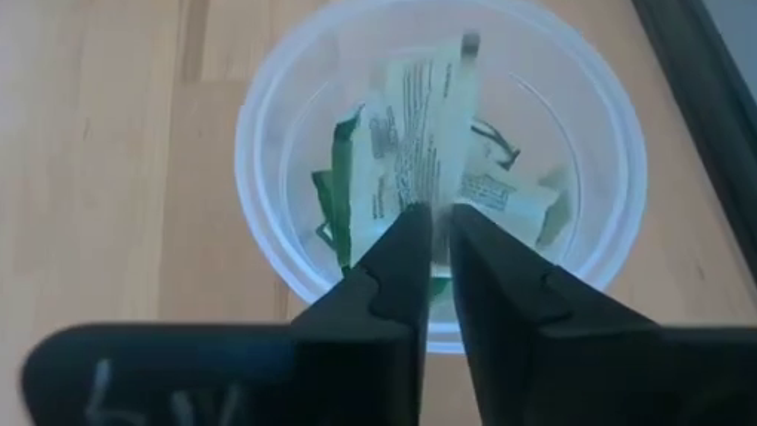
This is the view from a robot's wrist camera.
How far should the hand move laterally to line up with the cup near [257, 115] (cm)? Reply in plain English.
It's 4.6cm left.
Wrist camera view: which way, up or down, to aim the gripper at the cup near [257, 115]? Reply in plain English.
Up, in its own frame.
Please estimate how far the cup near [257, 115] lies ahead of the gripper tips along its pointing axis. Give it in cm. Reply in plain English.
2.8cm in the pointing direction.
